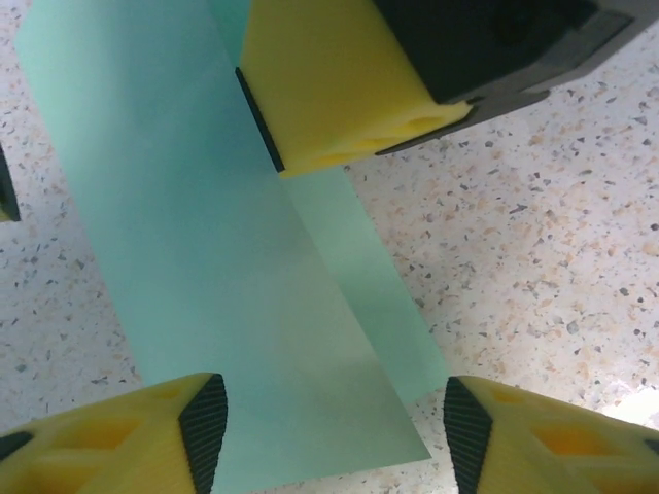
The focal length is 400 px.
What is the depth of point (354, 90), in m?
0.07
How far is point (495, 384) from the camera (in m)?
0.08
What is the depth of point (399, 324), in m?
0.13
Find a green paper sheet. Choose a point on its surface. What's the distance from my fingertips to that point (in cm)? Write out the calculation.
Where the fingertips would meet: at (334, 393), depth: about 9.3 cm
Green paper sheet: at (220, 283), depth: about 13.9 cm
Ahead = object depth - fingertip depth = 13.9 - 9.3 = 4.6 cm
Right of the fingertips: about -3.9 cm
Down from the fingertips: about -2.1 cm
Distance = sqrt(ahead^2 + right^2 + down^2) = sqrt(4.6^2 + (-3.9)^2 + (-2.1)^2) = 6.4 cm
